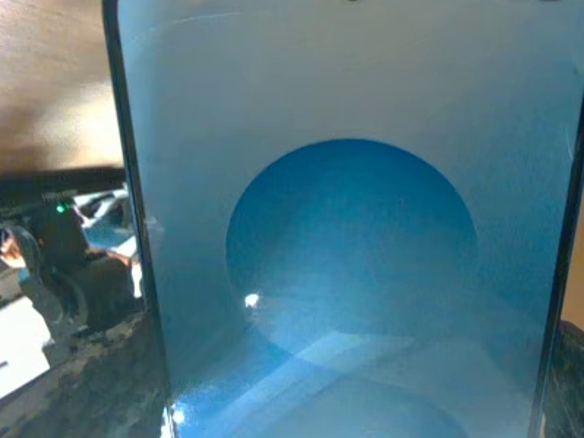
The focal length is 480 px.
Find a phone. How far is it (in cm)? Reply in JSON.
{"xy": [356, 87], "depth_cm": 7.3}
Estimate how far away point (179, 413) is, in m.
0.092
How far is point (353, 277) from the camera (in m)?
0.083
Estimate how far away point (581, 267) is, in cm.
86.1
